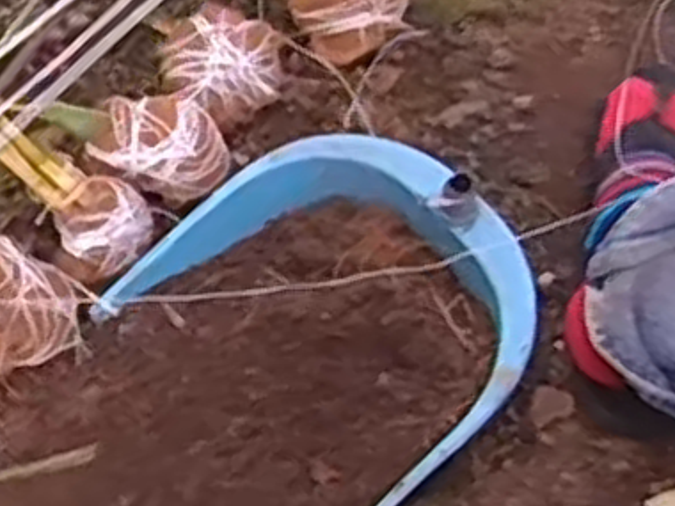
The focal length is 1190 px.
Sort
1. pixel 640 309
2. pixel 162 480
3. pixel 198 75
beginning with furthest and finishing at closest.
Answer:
pixel 198 75 → pixel 162 480 → pixel 640 309

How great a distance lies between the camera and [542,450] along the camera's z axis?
2.617 ft

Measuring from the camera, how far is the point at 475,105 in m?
0.940

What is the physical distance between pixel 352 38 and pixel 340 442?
32.2 cm

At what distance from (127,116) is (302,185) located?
5.11 inches

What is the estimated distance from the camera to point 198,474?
2.554ft

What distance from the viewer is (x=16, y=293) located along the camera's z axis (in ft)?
2.508

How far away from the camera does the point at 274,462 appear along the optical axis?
77.8cm

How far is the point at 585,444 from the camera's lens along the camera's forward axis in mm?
801

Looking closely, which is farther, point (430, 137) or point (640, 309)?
point (430, 137)

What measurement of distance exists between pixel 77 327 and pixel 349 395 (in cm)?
19.2

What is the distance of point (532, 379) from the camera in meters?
0.823

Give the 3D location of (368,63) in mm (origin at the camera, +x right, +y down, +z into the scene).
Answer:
(24, -150, 952)

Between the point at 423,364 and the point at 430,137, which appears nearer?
the point at 423,364

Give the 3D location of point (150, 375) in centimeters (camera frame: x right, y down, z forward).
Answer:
(-12.7, 8.3, 80.3)

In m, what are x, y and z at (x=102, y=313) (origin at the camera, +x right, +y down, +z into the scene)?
(-0.163, 0.042, 0.819)

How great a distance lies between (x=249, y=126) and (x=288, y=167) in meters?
0.125

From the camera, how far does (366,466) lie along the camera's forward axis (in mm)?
766

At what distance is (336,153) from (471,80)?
0.194 meters

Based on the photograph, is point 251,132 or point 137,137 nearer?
point 137,137

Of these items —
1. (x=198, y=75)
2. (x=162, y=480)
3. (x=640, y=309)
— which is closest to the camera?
(x=640, y=309)

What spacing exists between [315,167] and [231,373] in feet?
0.491

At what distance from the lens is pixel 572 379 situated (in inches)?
32.22
